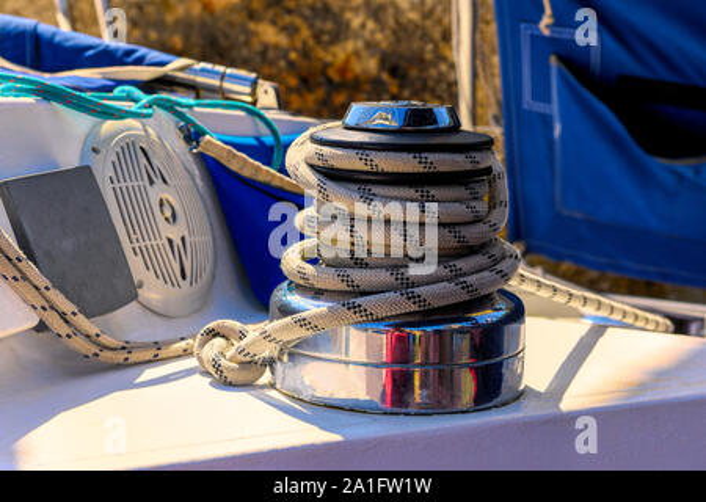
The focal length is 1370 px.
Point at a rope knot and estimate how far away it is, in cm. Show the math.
Pixel: (226, 353)
Edges: (206, 327), (251, 383)
Apparent span = sqrt((251 - 206)^2 + (383 - 327)^2) = 72 px
Actual span ≈ 4.4 cm
Depth = focal length * actual span / apparent span = 1370 * 4.4 / 72 = 83.7 cm
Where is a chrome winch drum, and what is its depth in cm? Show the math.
Pixel: (411, 341)
Edges: (399, 102), (408, 413)
Apparent span = sqrt((408 - 399)^2 + (413 - 102)^2) = 311 px
Actual span ≈ 17.1 cm
Depth = focal length * actual span / apparent span = 1370 * 17.1 / 311 = 75.3 cm
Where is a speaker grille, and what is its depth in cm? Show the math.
Pixel: (156, 217)
Edges: (123, 126), (189, 312)
Apparent span = sqrt((189 - 123)^2 + (312 - 126)^2) = 197 px
Actual span ≈ 14.1 cm
Depth = focal length * actual span / apparent span = 1370 * 14.1 / 197 = 98.1 cm
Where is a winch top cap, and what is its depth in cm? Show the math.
Pixel: (402, 129)
Edges: (316, 130), (491, 138)
Apparent span = sqrt((491 - 316)^2 + (138 - 130)^2) = 175 px
Actual span ≈ 9.8 cm
Depth = focal length * actual span / apparent span = 1370 * 9.8 / 175 = 76.7 cm
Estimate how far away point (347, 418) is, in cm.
75.3
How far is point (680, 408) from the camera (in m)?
0.773
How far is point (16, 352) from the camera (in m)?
0.853
